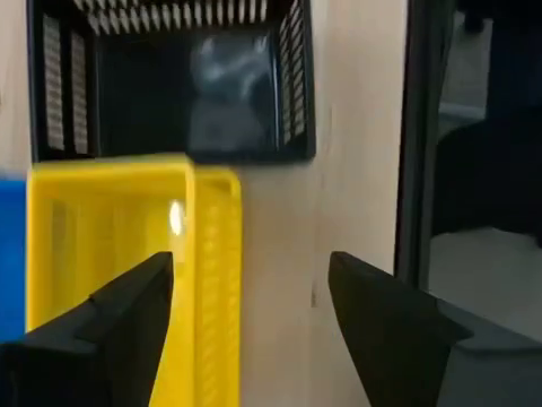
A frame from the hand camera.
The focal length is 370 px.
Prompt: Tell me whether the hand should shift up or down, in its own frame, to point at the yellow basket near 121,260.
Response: down

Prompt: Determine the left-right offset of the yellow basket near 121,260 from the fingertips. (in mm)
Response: left by 81 mm

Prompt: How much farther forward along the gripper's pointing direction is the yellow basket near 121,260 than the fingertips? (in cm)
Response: 12.5 cm

